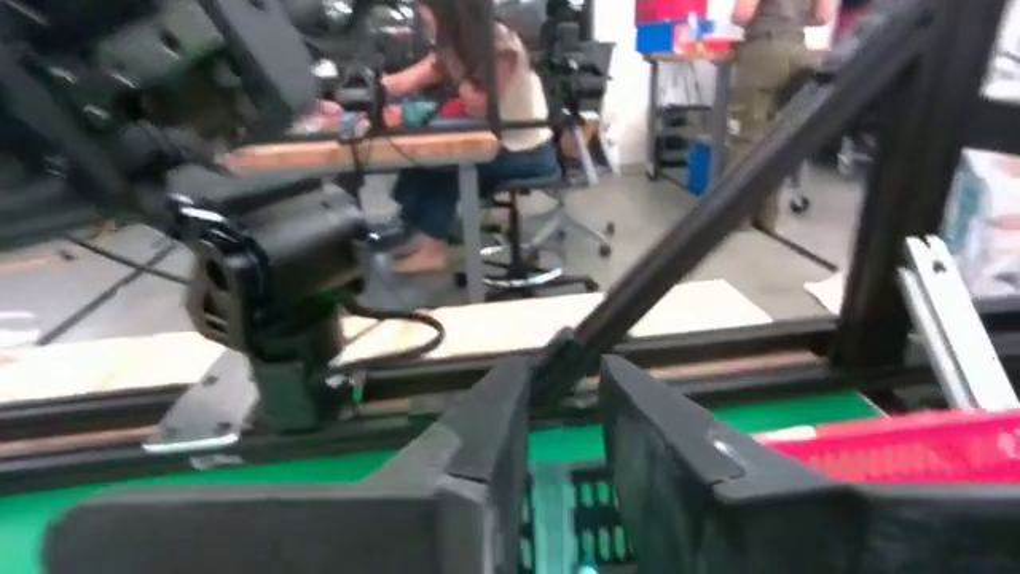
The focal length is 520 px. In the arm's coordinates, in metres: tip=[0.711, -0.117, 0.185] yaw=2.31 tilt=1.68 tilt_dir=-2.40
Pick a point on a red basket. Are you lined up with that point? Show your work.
Red basket: at (950, 447)
Spot straight below the gripper: below the image
Gap right in the image ≈ 0.178 m
Gap up in the image ≈ 0.103 m
Image right, in the arm's axes = (cos(yaw), sin(yaw)) = (cos(2.31), sin(2.31)) = (-0.674, 0.739)
Image up, in the arm's axes = (-sin(yaw), cos(yaw)) = (-0.739, -0.674)
Move = gap right * image right + gap up * image up = 0.178 * (-0.674, 0.739) + 0.103 * (-0.739, -0.674) = (-0.196, 0.062) m
New position = tip + move = (0.711, -0.117) + (-0.196, 0.062) = (0.515, -0.055) m
Distance to move = sqrt((-0.196)^2 + 0.062^2) = 0.206 m
Lined up (within 0.02 m)? 0.206 >= 0.02, so no
